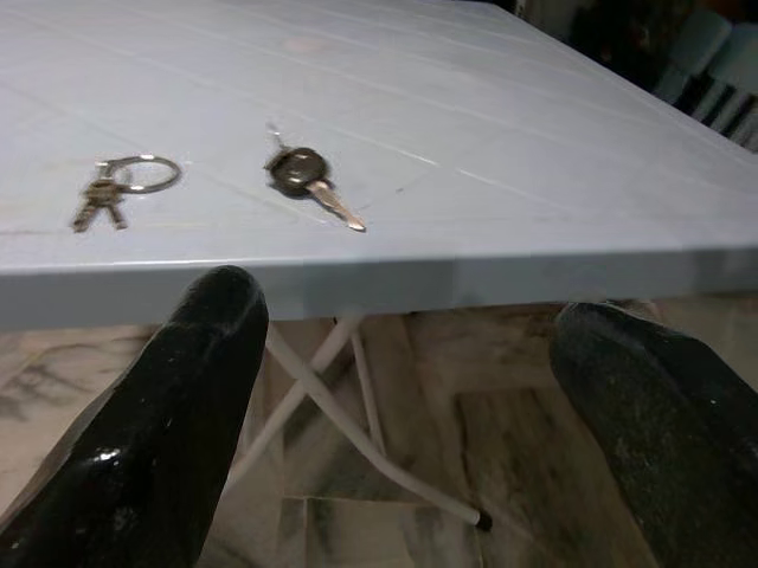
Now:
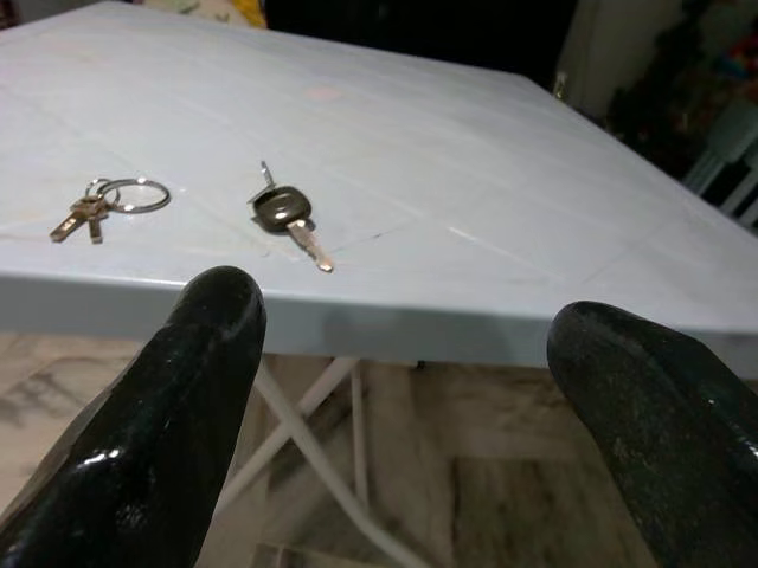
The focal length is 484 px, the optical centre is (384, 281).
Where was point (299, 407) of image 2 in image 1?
[312, 365]
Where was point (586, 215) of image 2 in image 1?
[589, 147]
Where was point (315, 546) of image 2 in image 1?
[338, 492]
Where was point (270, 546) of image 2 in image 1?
[295, 499]
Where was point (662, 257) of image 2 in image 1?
[668, 181]
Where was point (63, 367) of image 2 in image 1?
[56, 356]
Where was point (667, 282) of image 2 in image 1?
[678, 205]
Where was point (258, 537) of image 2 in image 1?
[282, 492]
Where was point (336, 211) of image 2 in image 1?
[351, 168]
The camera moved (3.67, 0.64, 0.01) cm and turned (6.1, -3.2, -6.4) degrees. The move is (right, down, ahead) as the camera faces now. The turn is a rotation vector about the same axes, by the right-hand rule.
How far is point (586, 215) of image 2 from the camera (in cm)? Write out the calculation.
In image 1: (589, 147)
Lens distortion: small
Without the rotation = (589, 147) rotated by (-6.1, 3.2, 6.4) degrees = (628, 223)
Shift in x = 628 - 586 = 42 px
Pixels from centre = 628 - 384 = 244 px
Depth = (focal length * move right - pixels from centre * move ahead) / shift = (484 * 3.67 - 244 * 0.01) / 42 = (1776.28 - 2.44) / 42 = 1773.84 / 42 = 42.2 cm
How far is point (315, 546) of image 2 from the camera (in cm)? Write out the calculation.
In image 1: (338, 492)
Lens distortion: small
Without the rotation = (338, 492) rotated by (-6.1, 3.2, 6.4) degrees = (336, 550)
Shift in x = 336 - 315 = 21 px
Pixels from centre = 336 - 384 = -48 px
Depth = (focal length * move right - pixels from centre * move ahead) / shift = (484 * 3.67 - (-48) * 0.01) / 21 = (1776.28 - (-0.48)) / 21 = 1776.76 / 21 = 84.6 cm
